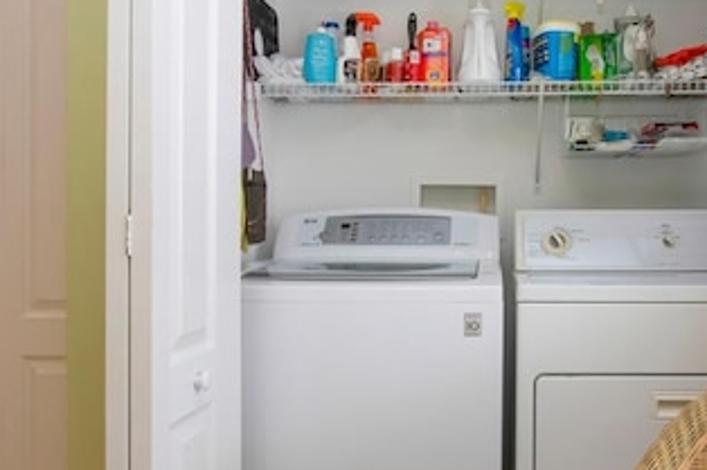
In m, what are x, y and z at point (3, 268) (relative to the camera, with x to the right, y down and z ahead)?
(-0.93, 0.09, 2.14)

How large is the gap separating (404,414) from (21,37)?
145 centimetres

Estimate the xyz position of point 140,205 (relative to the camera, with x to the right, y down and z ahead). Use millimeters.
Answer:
(-328, -48, 1211)

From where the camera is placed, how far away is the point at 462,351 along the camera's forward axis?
5.53 feet

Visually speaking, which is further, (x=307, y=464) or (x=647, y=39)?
(x=647, y=39)

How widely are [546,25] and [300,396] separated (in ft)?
4.07

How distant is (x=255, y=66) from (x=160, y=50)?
811 mm

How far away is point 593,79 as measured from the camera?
2012 millimetres

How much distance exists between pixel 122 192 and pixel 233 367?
570mm

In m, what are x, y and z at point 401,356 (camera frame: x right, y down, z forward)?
(0.12, 0.28, 1.70)

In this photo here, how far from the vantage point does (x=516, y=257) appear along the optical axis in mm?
2024

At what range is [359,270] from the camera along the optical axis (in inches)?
76.9

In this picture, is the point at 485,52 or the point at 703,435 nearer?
the point at 703,435

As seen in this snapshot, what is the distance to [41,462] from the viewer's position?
2145 mm

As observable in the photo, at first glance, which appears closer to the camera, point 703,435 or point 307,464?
point 703,435

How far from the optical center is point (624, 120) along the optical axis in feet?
7.20

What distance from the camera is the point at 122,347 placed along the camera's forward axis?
1211 millimetres

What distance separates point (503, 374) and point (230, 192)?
0.82 m

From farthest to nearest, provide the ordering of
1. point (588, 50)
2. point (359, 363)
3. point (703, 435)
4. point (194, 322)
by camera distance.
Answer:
point (588, 50)
point (359, 363)
point (194, 322)
point (703, 435)

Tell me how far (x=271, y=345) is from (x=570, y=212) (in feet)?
2.98

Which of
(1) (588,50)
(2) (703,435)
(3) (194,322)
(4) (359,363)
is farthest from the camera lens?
(1) (588,50)

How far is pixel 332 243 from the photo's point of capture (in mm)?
2091

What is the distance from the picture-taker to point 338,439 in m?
1.72
